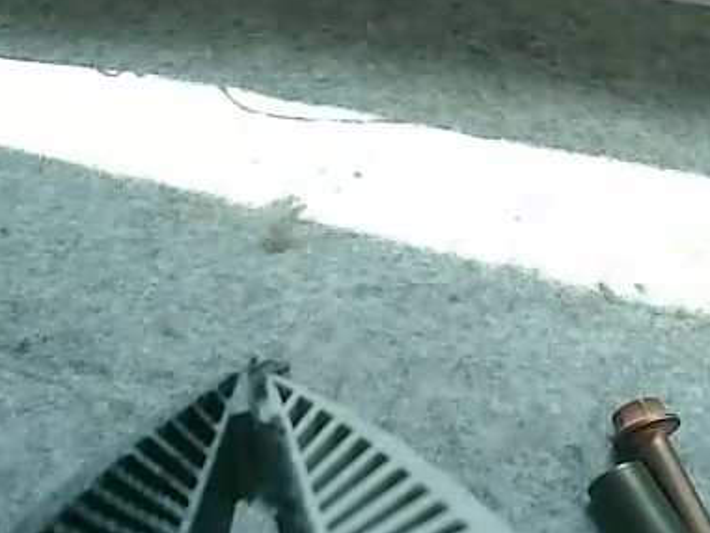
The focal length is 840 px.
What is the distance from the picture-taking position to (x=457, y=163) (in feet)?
1.131

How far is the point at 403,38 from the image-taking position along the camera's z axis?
0.401 m

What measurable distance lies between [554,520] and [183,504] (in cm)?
16.8

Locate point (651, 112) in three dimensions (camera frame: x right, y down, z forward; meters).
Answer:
(0.130, -0.068, 0.379)

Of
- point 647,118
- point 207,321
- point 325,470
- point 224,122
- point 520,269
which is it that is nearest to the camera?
point 325,470

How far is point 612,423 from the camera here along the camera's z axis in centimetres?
26.8

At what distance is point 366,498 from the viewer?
10.0 centimetres

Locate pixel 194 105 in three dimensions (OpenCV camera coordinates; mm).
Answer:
(-68, -69, 354)

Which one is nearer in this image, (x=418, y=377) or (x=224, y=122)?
(x=418, y=377)

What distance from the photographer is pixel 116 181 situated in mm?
319

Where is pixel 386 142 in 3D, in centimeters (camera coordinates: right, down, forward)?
(1.3, -5.1, 34.9)

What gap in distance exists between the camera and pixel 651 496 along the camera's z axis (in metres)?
0.236

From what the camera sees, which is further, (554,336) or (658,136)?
(658,136)

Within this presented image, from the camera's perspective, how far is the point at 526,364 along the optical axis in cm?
28.0

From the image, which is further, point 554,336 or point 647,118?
point 647,118

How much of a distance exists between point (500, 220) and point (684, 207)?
0.247 ft

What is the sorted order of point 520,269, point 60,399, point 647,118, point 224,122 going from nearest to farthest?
point 60,399, point 520,269, point 224,122, point 647,118

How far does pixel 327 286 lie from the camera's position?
0.965 ft

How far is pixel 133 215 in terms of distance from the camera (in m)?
0.308

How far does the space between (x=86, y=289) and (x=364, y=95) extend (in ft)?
0.502

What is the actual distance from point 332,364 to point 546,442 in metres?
0.070

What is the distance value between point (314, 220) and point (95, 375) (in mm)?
99

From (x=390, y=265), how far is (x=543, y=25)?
0.184 meters
